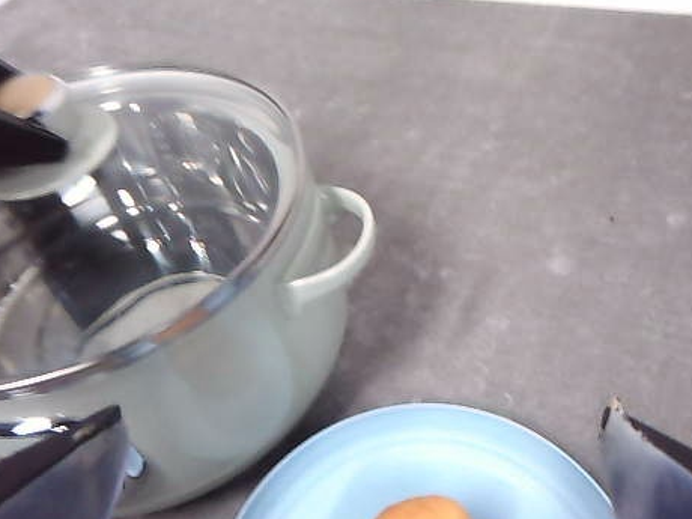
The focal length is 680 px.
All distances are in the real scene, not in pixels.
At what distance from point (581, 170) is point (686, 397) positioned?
20.4 cm

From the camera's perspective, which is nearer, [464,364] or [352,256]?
[352,256]

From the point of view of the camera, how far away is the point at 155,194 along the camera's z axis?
0.45 m

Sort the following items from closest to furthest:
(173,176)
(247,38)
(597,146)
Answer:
(173,176) → (597,146) → (247,38)

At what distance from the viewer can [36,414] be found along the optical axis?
0.937 feet

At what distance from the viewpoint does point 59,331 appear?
43.8 cm

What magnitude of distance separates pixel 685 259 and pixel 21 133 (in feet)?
1.27

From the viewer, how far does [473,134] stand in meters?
0.57

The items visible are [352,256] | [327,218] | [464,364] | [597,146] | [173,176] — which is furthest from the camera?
[597,146]

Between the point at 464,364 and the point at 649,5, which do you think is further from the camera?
the point at 649,5

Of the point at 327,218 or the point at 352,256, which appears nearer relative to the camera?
the point at 352,256

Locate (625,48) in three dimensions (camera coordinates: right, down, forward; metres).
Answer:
(0.249, -0.188, 0.612)

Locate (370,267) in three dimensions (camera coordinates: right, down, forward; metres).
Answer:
(0.018, 0.005, 0.483)

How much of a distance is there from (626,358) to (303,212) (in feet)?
0.70

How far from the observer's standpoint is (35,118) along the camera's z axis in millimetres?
270

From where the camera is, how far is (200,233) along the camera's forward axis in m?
0.46

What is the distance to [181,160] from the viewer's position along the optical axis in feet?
1.42

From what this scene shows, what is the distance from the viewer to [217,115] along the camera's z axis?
0.40 meters

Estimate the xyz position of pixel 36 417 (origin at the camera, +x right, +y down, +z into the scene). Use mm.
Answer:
(-129, 66, 286)

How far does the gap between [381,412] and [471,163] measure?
24.9cm

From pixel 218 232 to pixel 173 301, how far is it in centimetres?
5.8

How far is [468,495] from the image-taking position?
0.35m

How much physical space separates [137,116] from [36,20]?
543 millimetres
